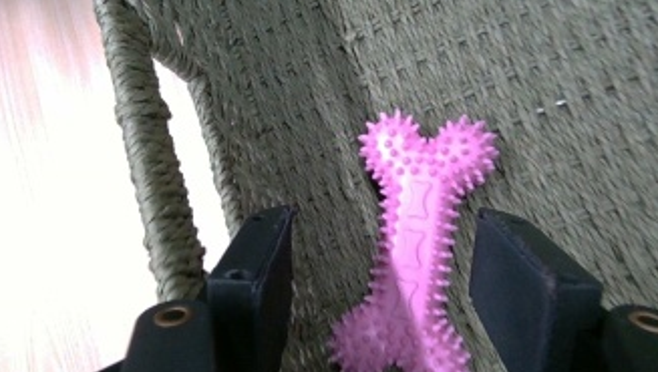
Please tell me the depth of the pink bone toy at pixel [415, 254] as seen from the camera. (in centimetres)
17.5 cm, roughly.

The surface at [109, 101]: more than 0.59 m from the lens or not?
no

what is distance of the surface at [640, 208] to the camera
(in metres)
Around 0.181 m.

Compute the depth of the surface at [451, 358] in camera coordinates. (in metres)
Its depth is about 0.166 m.

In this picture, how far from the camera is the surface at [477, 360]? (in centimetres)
Estimated at 18.6 cm.

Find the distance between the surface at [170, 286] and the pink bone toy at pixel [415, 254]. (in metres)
The distance is about 0.102 m.

